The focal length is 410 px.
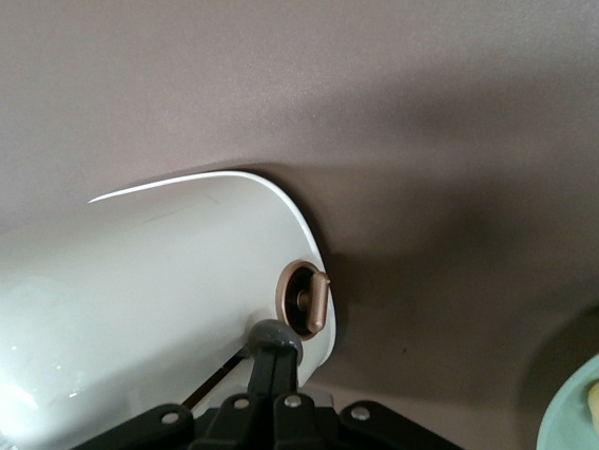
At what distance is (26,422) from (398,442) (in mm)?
108

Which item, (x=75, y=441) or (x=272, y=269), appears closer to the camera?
(x=75, y=441)

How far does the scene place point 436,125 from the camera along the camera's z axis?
18.4cm

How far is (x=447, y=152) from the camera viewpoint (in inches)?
7.29

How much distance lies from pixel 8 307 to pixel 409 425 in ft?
0.410

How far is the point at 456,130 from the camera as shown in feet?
0.591

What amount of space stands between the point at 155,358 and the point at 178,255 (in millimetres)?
42

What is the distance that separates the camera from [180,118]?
0.862 ft

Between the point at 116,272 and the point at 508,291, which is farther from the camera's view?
the point at 508,291

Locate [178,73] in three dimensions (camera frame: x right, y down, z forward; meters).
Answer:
(-0.074, -0.093, 0.251)

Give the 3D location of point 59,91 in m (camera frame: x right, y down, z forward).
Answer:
(-0.188, -0.105, 0.319)

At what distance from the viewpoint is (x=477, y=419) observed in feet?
0.744

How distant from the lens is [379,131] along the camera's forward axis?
198mm

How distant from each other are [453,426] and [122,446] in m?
0.207

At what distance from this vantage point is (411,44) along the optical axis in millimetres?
177

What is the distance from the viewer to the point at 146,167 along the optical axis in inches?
11.71

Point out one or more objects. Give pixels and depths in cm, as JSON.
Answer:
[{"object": "toaster button", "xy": [317, 302], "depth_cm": 20.1}]

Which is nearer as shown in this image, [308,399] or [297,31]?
[308,399]
